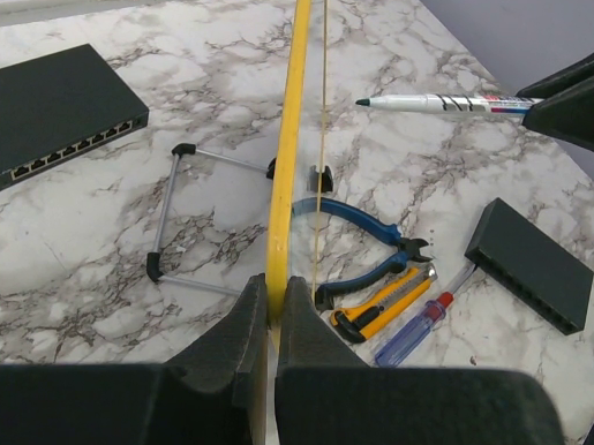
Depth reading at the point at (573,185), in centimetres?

70.1 cm

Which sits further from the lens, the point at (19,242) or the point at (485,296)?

The point at (485,296)

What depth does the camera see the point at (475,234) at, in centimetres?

55.0 cm

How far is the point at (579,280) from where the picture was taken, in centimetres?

55.7 cm

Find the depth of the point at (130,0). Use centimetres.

55.6 cm

